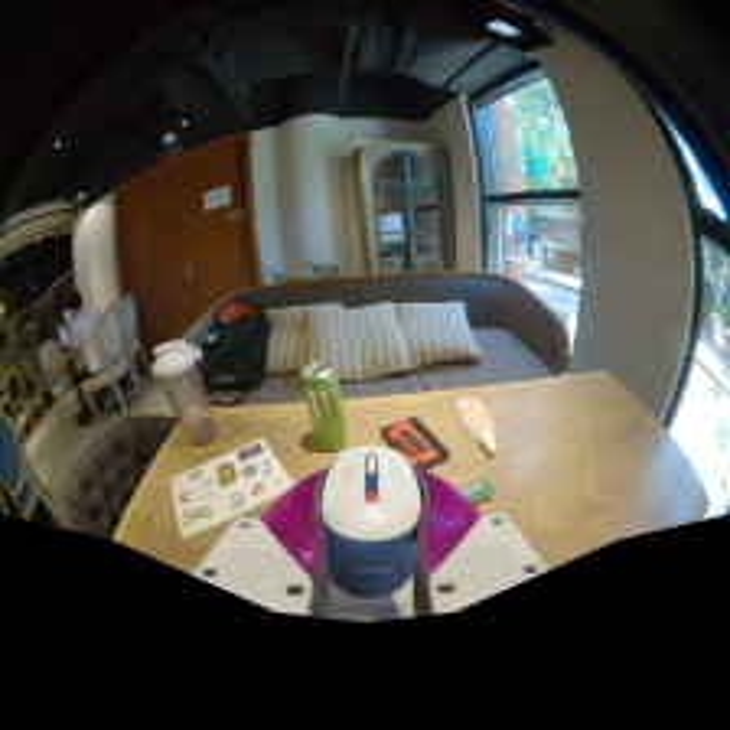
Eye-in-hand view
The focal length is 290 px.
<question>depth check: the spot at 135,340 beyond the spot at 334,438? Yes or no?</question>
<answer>Yes</answer>
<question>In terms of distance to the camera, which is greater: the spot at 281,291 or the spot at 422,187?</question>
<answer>The spot at 422,187</answer>
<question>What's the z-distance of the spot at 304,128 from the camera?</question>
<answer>2.08 m</answer>
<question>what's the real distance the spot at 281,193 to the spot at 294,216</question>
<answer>0.33 m</answer>
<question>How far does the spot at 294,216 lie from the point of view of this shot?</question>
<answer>2.46 m</answer>
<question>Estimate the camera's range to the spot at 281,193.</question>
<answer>2.43 m</answer>
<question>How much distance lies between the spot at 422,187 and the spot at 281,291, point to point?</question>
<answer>1.77 m</answer>
